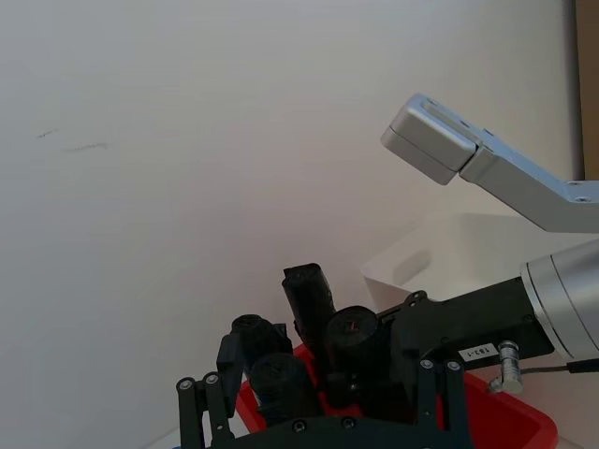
hey which is further back, the point at (552,75) or the point at (21,65)
A) the point at (552,75)
B) the point at (21,65)
A
Please tell me the depth of the point at (151,210) as seen from the camera.
A) 40.4 in
B) 16.3 in
C) 25.6 in
B
Compare the depth of the point at (441,166) and the point at (319,313). Which is farther?
A) the point at (319,313)
B) the point at (441,166)
A
